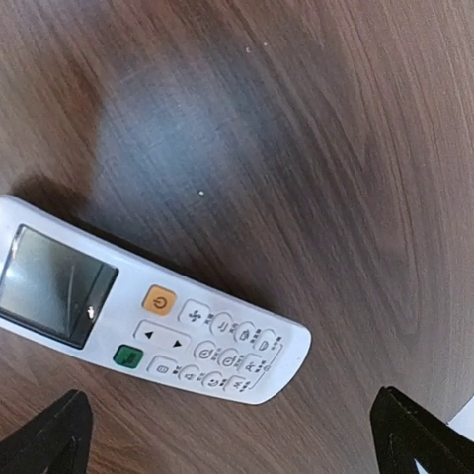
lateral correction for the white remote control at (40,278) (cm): left 6.3
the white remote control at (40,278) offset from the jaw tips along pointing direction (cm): 2.1
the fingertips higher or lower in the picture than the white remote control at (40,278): lower
